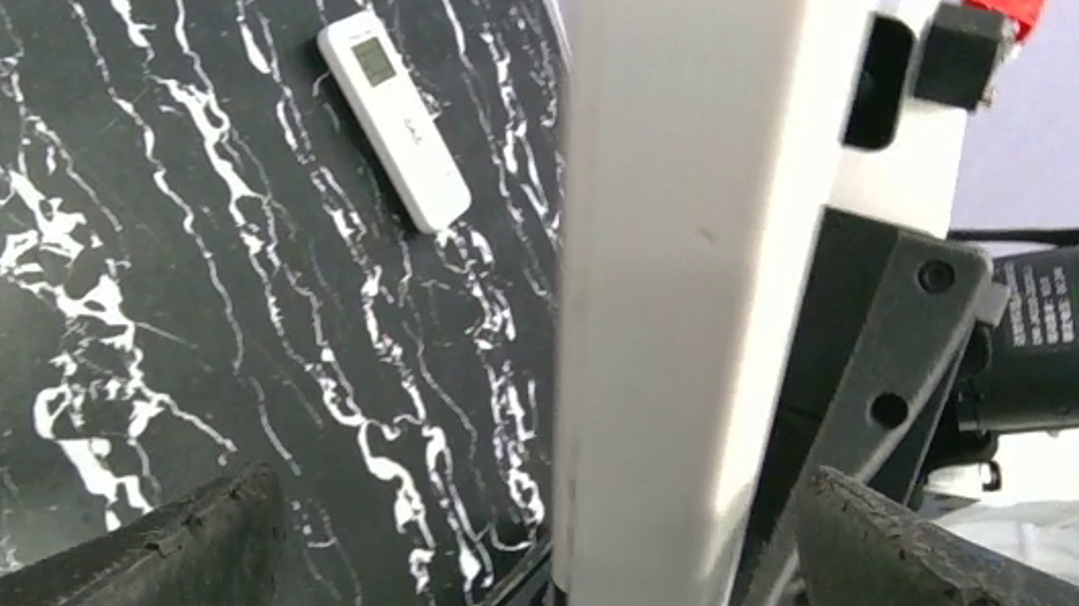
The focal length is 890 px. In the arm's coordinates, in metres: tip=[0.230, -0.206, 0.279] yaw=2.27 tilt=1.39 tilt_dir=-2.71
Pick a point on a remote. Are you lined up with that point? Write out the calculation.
Remote: pixel (366, 64)
Spot straight below the gripper: (537, 474)
Error right in the image: about 0.159 m, after correcting for the viewing angle (in raw pixels, the point is left of the landing spot)
Error up in the image: about 0.312 m
Image right, in the arm's axes = (cos(yaw), sin(yaw)) = (cos(2.27), sin(2.27)) = (-0.644, 0.765)
Image up, in the arm's axes = (-sin(yaw), cos(yaw)) = (-0.765, -0.644)
Move = error right * image right + error up * image up = 0.159 * (-0.644, 0.765) + 0.312 * (-0.765, -0.644) = (-0.341, -0.079) m
Goal = tip + move = (0.230, -0.206) + (-0.341, -0.079) = (-0.111, -0.285) m
Length of the move = sqrt((-0.341)^2 + (-0.079)^2) = 0.350 m
Lined up (within 0.02 m)? 0.350 >= 0.02, so no
